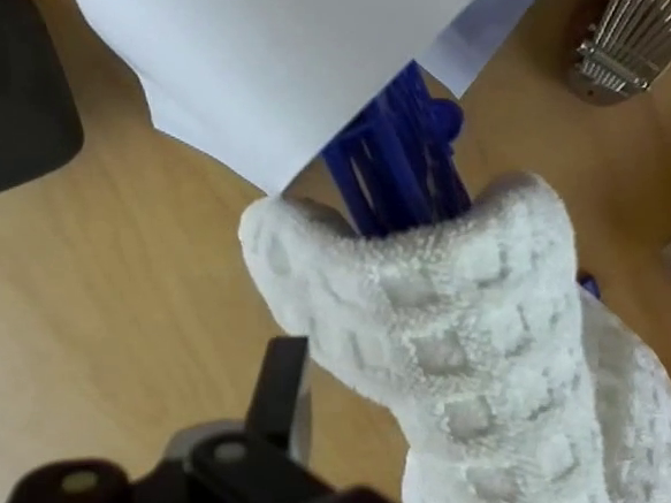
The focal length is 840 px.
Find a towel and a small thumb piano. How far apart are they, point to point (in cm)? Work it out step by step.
Towel: pixel (470, 381), depth ≈ 20.3 cm
Small thumb piano: pixel (630, 36), depth ≈ 39.1 cm
Gap across the image ≈ 16.2 cm
Depth gap = 39.1 − 20.3 = 18.8 cm
Straight-line distance = √(gap across the image² + depth gap²) = √(16.2² + 18.8²) = 24.8 cm
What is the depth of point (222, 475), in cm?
10.9
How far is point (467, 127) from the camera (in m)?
0.432
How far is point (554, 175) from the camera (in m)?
0.442
